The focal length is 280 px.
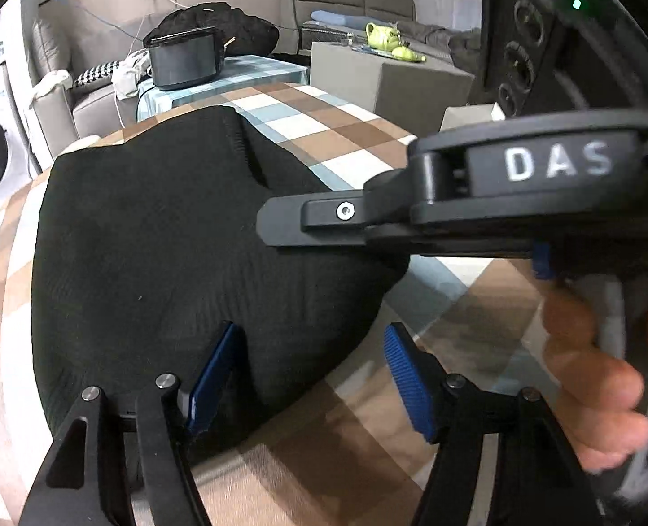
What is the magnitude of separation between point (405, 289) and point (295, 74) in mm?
1071

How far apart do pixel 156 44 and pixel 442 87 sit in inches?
38.35

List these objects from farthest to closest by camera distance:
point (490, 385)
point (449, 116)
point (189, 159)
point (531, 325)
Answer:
1. point (449, 116)
2. point (189, 159)
3. point (531, 325)
4. point (490, 385)

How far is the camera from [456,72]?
689 mm

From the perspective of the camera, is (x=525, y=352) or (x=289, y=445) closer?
(x=289, y=445)

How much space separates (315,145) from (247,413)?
295mm

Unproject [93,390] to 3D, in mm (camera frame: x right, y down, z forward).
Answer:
(-74, 43, 60)

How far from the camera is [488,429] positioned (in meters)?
0.063

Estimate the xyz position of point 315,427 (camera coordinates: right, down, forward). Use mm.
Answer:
(-3, 92, 137)

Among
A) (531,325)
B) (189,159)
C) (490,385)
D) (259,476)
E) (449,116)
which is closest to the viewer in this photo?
(259,476)

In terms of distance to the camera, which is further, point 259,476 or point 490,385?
point 490,385

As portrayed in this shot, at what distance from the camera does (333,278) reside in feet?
0.413

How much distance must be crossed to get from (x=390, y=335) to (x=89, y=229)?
247mm

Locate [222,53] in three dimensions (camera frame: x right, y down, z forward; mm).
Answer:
(-366, -778, 768)

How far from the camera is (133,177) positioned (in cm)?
22.3

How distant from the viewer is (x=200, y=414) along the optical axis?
0.230 ft

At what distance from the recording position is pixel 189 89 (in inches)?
29.75

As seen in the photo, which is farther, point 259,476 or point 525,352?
point 525,352

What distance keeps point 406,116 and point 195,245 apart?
768mm

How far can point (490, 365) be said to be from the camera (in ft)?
0.532

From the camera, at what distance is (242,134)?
24.6 cm

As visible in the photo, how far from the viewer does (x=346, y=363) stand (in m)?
0.164

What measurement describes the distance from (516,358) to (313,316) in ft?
0.536
